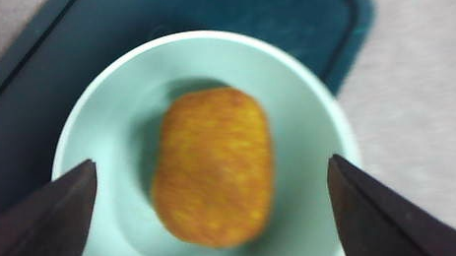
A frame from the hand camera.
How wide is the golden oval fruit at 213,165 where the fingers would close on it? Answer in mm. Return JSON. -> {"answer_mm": 52}
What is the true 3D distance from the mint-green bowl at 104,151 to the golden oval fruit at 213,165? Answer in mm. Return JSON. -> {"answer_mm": 55}
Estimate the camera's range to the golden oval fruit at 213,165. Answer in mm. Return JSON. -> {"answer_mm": 189}
